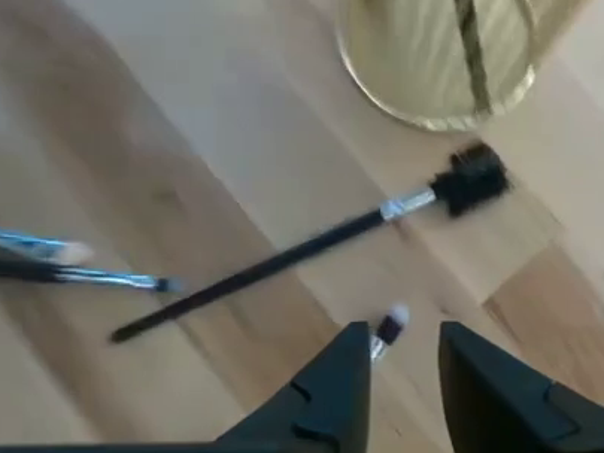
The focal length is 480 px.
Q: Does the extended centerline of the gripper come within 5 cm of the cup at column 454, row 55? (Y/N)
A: N
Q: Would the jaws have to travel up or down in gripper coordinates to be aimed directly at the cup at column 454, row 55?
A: up
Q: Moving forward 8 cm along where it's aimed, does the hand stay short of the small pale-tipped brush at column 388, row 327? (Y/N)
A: N
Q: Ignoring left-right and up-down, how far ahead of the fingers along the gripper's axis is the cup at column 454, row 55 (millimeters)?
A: about 95 mm
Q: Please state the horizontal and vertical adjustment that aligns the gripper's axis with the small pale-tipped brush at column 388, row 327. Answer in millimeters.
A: left by 3 mm, down by 27 mm
